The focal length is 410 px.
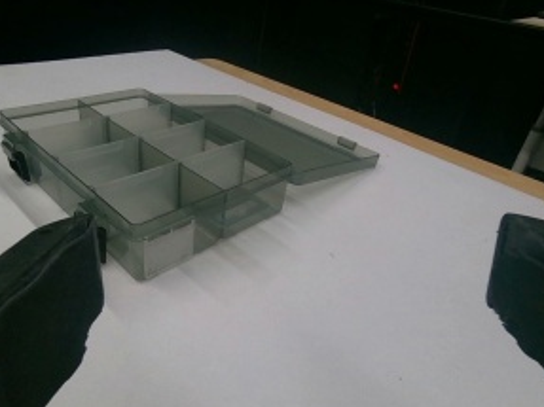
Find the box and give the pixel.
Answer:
(141, 165)

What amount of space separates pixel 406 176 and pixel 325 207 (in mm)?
112

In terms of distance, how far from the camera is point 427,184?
391 millimetres

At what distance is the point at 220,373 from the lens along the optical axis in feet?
0.63

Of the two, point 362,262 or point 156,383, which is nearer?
point 156,383

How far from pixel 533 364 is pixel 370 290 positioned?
0.09 m

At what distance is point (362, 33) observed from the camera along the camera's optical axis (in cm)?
147.4

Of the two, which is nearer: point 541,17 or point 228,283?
point 228,283

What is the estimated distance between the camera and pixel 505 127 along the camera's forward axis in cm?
182.9

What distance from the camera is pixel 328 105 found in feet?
1.99

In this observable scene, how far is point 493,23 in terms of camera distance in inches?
41.96

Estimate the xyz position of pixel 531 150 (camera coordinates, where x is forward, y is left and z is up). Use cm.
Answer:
(150.5, -93.2, 19.0)

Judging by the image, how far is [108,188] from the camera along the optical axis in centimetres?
24.2

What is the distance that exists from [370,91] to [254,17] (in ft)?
2.26

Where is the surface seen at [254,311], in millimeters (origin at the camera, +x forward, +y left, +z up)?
(228, 10, -60)

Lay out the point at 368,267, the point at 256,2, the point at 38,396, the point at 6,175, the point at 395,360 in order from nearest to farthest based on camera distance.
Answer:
the point at 38,396 < the point at 395,360 < the point at 368,267 < the point at 6,175 < the point at 256,2

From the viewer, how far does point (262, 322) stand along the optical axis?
0.728 ft

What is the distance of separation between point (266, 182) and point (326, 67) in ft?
4.60
